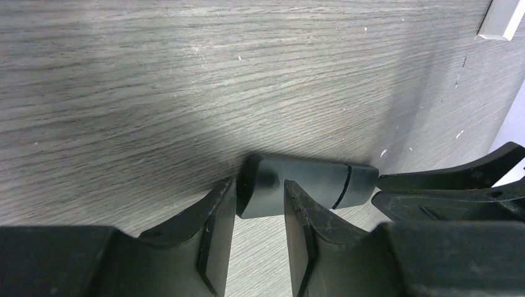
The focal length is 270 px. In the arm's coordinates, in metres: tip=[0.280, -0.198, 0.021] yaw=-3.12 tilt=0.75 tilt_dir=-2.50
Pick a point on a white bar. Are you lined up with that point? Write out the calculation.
White bar: at (500, 28)
Where the gripper would land if lowered vertically: (256, 181)
Gap right in the picture ≈ 0.304 m
Gap up in the picture ≈ 0.073 m
Picture right, in the arm's axes = (cos(yaw), sin(yaw)) = (cos(-3.12), sin(-3.12)) = (-1.000, -0.022)
Picture up, in the arm's axes = (-sin(yaw), cos(yaw)) = (0.022, -1.000)
Move = gap right * picture right + gap up * picture up = 0.304 * (-1.000, -0.022) + 0.073 * (0.022, -1.000) = (-0.302, -0.080) m
Goal = tip + move = (0.280, -0.198) + (-0.302, -0.080) = (-0.022, -0.278) m
Distance to move = sqrt((-0.302)^2 + (-0.080)^2) = 0.312 m
Lined up (within 0.02 m)? 0.312 >= 0.02, so no
